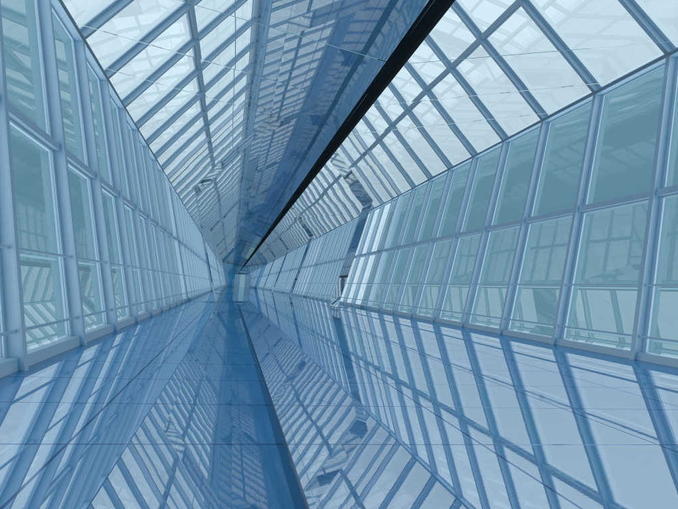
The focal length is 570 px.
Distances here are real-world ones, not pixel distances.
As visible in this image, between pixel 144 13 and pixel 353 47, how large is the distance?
119 inches

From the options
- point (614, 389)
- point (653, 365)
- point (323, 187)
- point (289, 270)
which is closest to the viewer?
point (614, 389)

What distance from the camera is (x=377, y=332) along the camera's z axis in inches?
437

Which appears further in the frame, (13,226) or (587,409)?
(13,226)

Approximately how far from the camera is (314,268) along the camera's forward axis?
43.8 meters

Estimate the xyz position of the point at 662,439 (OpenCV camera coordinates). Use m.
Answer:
(1.83, 0.99, 3.66)

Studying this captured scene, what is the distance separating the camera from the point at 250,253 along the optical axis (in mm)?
60283

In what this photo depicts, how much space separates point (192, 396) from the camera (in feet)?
14.1

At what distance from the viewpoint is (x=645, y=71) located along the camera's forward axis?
930 cm

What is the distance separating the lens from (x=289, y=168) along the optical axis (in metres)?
15.2

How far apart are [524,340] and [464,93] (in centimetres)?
442

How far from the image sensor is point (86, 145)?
8.91m

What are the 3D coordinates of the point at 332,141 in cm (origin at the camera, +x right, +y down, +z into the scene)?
(-15, -236, 1213)

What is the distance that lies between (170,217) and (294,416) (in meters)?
19.9

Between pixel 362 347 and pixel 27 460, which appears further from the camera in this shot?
pixel 362 347

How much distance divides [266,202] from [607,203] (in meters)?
14.9

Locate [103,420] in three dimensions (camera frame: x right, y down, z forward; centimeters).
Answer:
(-127, 85, 349)

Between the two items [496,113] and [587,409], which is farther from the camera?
[496,113]

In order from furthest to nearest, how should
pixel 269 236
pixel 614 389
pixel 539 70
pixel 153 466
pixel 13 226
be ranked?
pixel 269 236 → pixel 539 70 → pixel 614 389 → pixel 13 226 → pixel 153 466

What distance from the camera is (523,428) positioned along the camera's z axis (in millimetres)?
3769

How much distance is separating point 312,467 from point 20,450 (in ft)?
4.22

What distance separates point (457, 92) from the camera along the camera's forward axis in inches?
356

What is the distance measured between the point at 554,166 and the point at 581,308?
29.8ft
